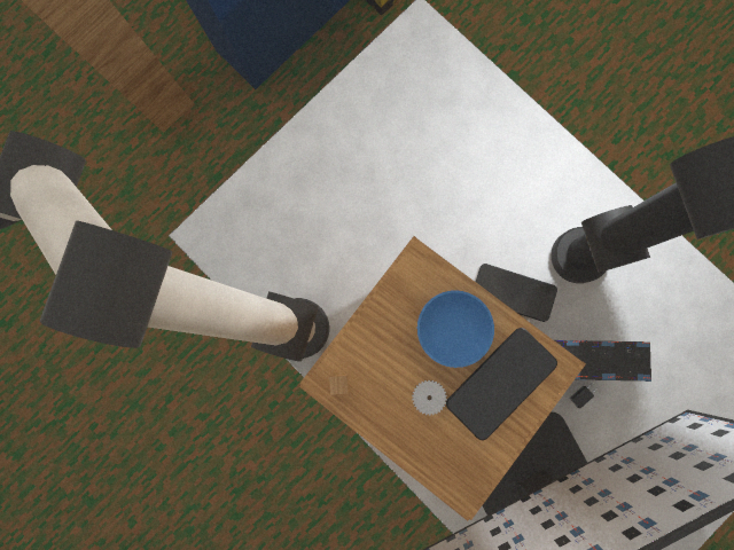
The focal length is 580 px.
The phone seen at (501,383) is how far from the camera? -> ~740 millimeters
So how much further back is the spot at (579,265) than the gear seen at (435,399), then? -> ~378 millimeters
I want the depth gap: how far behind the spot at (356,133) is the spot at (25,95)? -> ~915 millimeters
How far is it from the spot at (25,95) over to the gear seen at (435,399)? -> ~2111 millimeters
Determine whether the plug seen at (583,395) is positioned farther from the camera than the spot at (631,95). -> no
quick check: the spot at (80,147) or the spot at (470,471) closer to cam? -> the spot at (470,471)
